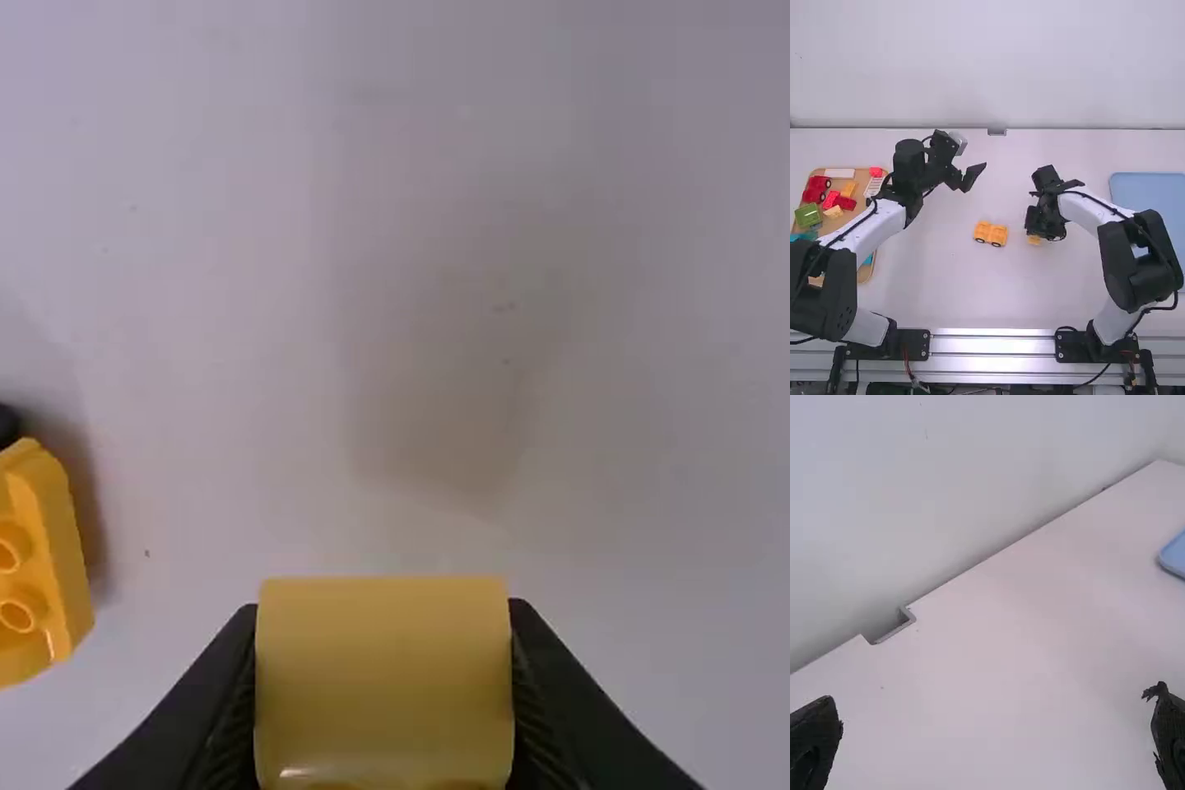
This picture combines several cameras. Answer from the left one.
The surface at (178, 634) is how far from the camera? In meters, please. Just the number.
0.161
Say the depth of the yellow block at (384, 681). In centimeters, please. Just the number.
7.5
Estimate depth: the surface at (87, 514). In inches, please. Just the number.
5.9
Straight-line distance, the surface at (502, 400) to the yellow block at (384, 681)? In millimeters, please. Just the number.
58
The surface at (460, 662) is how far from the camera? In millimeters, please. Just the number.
77
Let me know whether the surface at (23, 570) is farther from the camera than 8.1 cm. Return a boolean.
true
